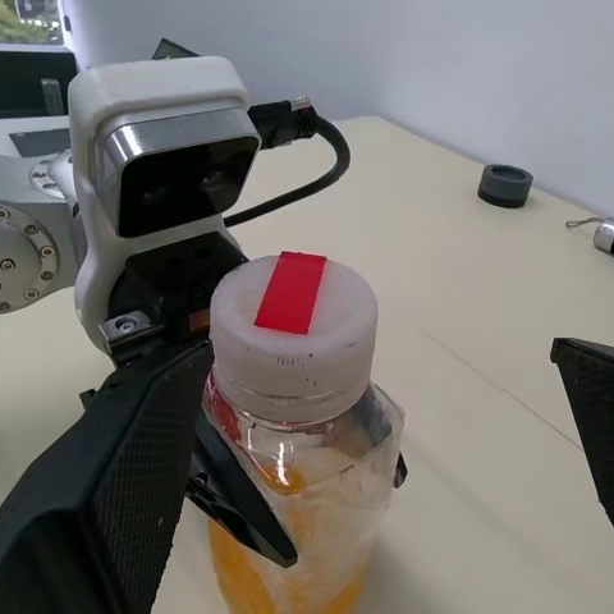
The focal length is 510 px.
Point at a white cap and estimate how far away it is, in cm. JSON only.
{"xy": [278, 376], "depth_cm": 11.6}
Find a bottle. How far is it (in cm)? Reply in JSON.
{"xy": [292, 399], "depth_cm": 12.0}
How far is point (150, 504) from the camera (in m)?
0.071
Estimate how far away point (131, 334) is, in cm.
16.2
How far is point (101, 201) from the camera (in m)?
0.149
